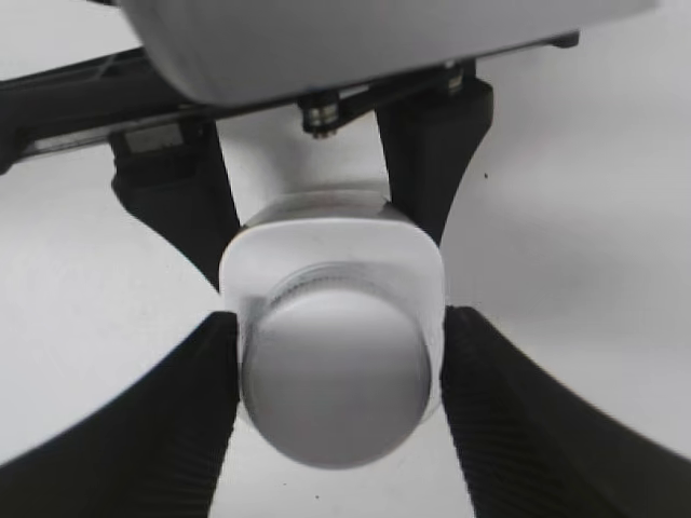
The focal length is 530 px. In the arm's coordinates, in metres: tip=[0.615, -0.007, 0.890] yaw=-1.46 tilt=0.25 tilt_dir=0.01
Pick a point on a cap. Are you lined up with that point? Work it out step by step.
Cap: pixel (335, 378)
Where the gripper would land: (342, 350)
Gap right in the picture ≈ -0.003 m
Gap up in the picture ≈ 0.000 m
Picture right, in the arm's axes = (cos(yaw), sin(yaw)) = (cos(-1.46), sin(-1.46)) = (0.111, -0.994)
Picture up, in the arm's axes = (-sin(yaw), cos(yaw)) = (0.994, 0.111)
Move = gap right * picture right + gap up * picture up = -0.003 * (0.111, -0.994) + 0.000 * (0.994, 0.111) = (0.000, 0.003) m
Target = tip + move = (0.615, -0.007) + (0.000, 0.003) = (0.615, -0.004) m
Length of the move = sqrt(0.000^2 + 0.003^2) = 0.003 m
Lined up (within 0.02 m)? 0.003 < 0.02, so yes
